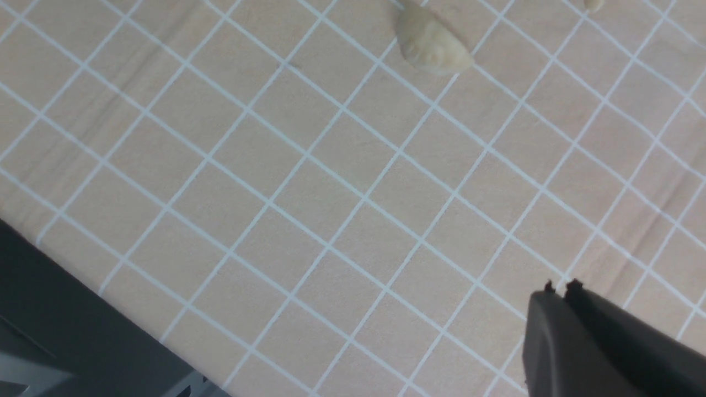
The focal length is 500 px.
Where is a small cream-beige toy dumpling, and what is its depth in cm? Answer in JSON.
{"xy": [434, 51], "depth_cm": 33.8}
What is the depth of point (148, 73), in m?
0.324
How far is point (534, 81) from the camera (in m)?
0.355
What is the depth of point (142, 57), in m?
0.324
